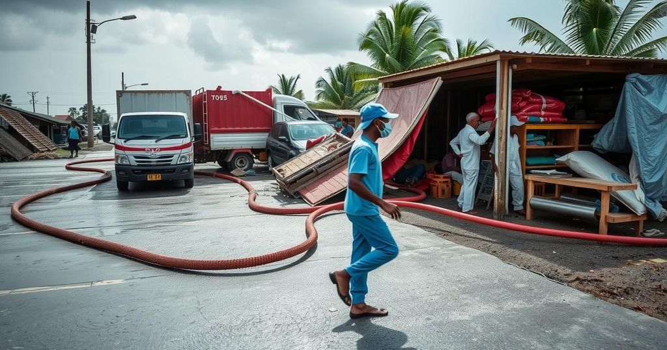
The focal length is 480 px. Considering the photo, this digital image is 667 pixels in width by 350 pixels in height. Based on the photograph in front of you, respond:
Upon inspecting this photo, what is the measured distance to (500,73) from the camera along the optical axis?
821 centimetres

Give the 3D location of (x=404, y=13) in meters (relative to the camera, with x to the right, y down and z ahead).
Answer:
(4.06, -9.21, 27.33)

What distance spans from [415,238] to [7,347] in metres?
4.99

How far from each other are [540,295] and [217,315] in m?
3.04

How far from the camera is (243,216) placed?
8.87 metres

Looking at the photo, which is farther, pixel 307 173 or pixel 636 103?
pixel 307 173

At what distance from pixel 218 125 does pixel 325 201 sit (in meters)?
7.69

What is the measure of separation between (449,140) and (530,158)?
4194 mm

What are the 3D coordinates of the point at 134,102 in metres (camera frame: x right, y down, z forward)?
(-6.46, -2.36, 15.59)

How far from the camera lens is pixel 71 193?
12352 millimetres

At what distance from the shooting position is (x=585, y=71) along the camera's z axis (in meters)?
8.96

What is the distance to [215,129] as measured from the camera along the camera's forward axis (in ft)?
53.3

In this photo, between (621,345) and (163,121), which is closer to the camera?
(621,345)

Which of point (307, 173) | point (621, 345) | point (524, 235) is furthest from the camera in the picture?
point (307, 173)

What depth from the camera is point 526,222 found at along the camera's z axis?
8.07m

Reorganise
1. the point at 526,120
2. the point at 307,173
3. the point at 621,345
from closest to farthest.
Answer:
the point at 621,345
the point at 526,120
the point at 307,173

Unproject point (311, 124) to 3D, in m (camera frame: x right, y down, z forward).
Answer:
(-0.71, -1.64, 15.62)

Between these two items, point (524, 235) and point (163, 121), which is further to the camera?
point (163, 121)

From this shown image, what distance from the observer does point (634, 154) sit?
8070mm

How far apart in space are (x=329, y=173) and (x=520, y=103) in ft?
13.8

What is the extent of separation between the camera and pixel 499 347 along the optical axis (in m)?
3.54

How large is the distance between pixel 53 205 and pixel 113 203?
1212mm

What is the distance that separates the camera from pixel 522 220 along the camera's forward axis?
27.1 ft
